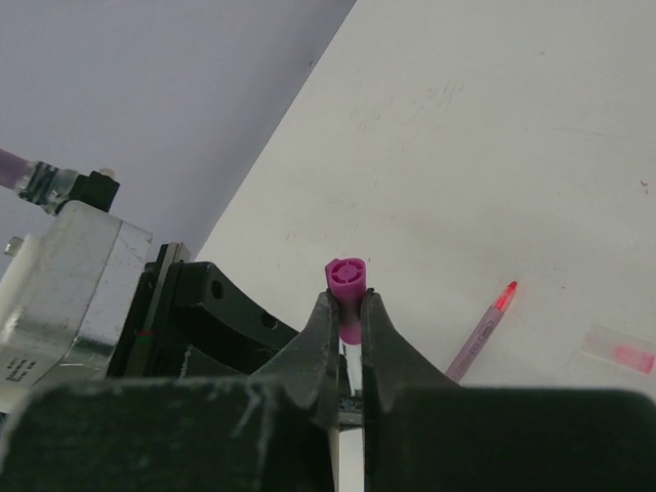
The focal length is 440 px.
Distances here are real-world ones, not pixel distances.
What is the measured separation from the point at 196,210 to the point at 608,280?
603 millimetres

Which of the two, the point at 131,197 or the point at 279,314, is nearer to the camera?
the point at 279,314

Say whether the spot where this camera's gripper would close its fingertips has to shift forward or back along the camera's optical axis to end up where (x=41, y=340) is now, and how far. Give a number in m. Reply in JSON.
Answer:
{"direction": "back", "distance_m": 0.039}

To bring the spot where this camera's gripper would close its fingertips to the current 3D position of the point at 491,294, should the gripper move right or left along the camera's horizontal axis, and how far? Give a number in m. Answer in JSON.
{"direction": "right", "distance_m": 0.121}

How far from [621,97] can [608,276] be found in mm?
154

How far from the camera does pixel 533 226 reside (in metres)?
0.34

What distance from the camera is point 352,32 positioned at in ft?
2.11

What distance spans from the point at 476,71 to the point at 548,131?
0.12 m

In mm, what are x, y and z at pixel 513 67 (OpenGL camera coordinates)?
(183, 176, -424)

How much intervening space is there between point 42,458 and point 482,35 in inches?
21.06

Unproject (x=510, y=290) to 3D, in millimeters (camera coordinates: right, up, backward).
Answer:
(140, -34, -328)

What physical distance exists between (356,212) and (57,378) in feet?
1.25

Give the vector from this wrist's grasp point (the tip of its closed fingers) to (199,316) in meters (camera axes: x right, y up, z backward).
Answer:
(-0.058, -0.008, -0.025)

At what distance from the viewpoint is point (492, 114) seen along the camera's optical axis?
416 mm

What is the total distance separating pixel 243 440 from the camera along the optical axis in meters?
0.03

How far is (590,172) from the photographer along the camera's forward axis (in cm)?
33.0

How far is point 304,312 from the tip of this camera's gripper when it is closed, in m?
0.32

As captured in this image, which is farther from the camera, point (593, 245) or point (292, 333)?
point (593, 245)

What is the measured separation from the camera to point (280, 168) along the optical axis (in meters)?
0.61

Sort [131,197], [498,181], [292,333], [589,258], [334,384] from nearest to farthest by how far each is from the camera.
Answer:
[334,384] → [292,333] → [589,258] → [498,181] → [131,197]

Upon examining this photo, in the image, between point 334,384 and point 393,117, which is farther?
point 393,117

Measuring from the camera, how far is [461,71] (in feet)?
1.53

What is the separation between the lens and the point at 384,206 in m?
0.46

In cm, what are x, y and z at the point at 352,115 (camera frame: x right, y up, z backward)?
(3.1, 16.5, -55.8)

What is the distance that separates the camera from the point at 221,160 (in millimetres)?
728

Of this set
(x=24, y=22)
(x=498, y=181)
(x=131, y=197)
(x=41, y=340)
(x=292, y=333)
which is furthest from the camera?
(x=131, y=197)

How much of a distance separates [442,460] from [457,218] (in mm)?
379
